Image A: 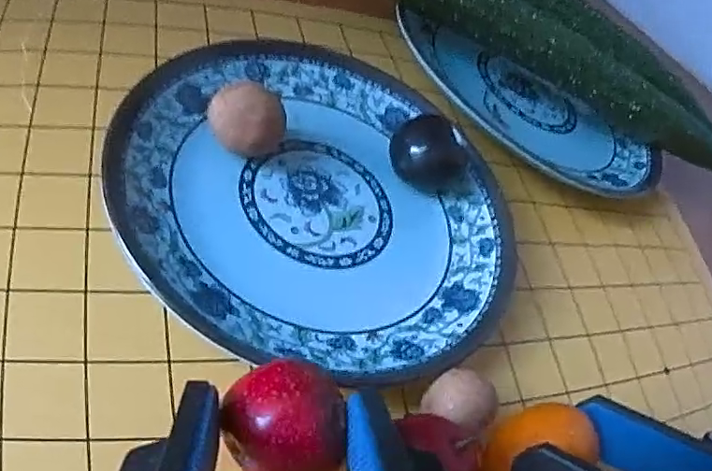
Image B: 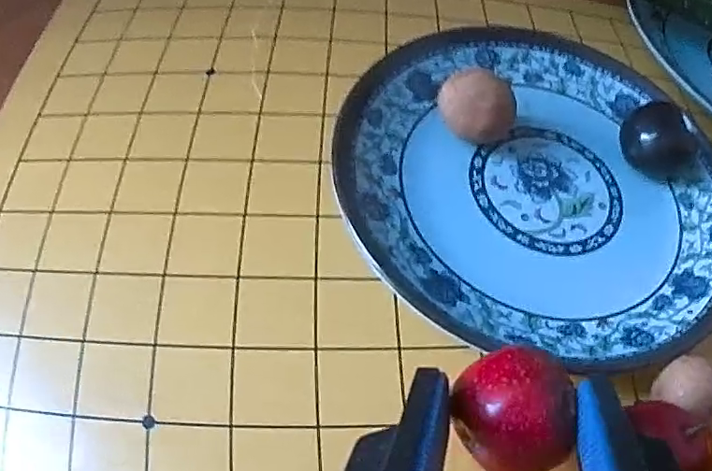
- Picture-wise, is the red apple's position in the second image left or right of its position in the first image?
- Right.
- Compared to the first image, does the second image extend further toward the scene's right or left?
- Left.
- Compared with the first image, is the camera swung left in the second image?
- Yes.
